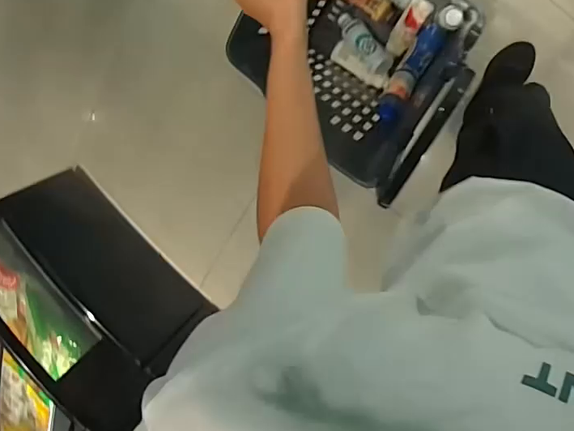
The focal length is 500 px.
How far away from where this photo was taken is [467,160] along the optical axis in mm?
1443

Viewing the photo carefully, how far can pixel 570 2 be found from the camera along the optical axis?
1.199m

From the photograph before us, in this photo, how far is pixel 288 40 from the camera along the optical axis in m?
0.496

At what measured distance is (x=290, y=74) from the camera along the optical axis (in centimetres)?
49.2

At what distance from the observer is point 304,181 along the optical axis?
48.5 cm

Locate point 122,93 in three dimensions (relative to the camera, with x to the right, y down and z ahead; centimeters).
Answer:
(-79.7, -51.3, 217.7)

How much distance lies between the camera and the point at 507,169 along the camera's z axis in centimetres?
133.0

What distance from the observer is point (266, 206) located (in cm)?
48.7

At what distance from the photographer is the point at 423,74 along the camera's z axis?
1.318 metres

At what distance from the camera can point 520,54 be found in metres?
1.321
